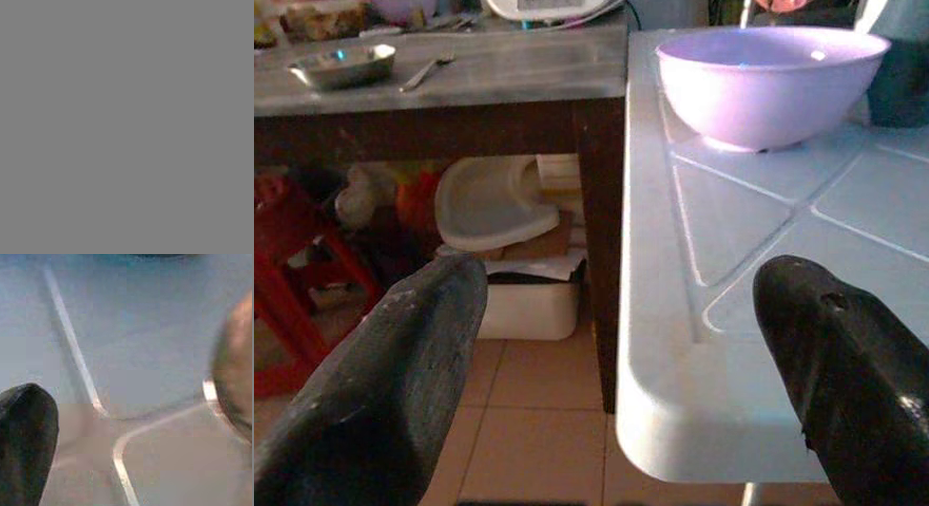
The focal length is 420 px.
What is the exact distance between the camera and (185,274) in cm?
19.7

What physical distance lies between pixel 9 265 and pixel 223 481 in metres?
0.140

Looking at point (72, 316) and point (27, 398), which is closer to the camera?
point (27, 398)

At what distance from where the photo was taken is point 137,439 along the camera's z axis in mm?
130

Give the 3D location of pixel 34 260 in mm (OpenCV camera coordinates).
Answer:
(-43, -56, 202)

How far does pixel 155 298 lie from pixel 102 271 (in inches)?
1.27

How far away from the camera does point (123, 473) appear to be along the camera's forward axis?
12.2 centimetres

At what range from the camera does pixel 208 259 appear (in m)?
0.210

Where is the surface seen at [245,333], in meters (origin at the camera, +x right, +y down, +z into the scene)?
(0.043, -0.016, 0.149)

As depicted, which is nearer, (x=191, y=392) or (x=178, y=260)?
(x=191, y=392)

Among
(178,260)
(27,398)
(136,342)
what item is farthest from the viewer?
(178,260)

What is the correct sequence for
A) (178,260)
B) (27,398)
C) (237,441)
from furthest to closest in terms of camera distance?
(178,260), (237,441), (27,398)

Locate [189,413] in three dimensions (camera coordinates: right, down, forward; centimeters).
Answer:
(2.1, 1.1, 13.5)

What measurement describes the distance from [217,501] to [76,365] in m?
0.066

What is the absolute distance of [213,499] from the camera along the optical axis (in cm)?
11.5

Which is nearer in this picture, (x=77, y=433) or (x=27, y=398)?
(x=27, y=398)

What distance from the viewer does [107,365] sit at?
0.485ft

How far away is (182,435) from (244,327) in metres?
0.048

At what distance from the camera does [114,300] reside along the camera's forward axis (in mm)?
178

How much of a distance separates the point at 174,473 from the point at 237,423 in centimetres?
2.8

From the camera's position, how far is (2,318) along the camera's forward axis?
0.549ft

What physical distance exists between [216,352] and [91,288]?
0.066 m

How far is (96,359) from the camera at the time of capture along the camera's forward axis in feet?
0.493
